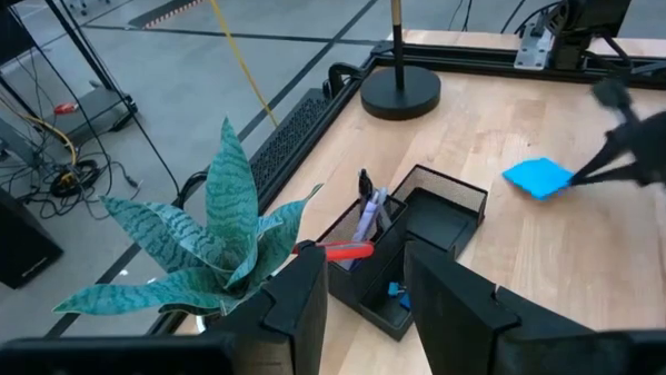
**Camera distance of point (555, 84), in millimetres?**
662 millimetres

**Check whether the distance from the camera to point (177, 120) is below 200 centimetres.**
no

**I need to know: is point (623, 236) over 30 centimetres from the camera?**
yes

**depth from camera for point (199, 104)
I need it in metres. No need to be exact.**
2.65 metres

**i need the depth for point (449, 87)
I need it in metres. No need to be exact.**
0.71 metres

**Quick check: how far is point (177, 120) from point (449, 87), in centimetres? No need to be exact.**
228 centimetres

